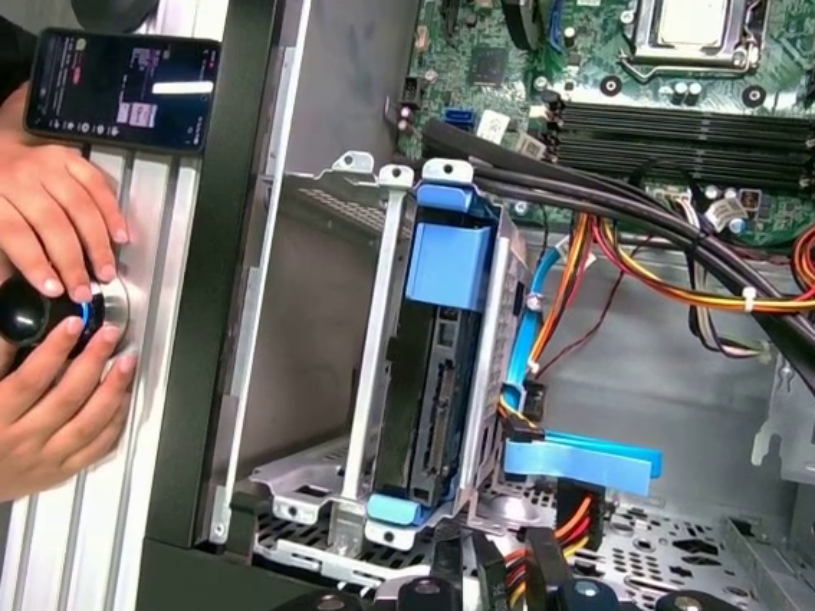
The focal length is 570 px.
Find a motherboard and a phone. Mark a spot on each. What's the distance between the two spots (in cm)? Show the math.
Motherboard: at (720, 81), depth ≈ 30.5 cm
Phone: at (122, 91), depth ≈ 39.9 cm
Offset in the image plane ≈ 38.2 cm
Depth offset = 39.9 - 30.5 = 9.4 cm
Straight-line distance = √(offset in the image plane² + depth offset²) = √(38.2² + 9.4²) = 39.3 cm
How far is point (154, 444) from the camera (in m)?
0.40
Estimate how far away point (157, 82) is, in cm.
39.2
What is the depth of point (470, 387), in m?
0.20
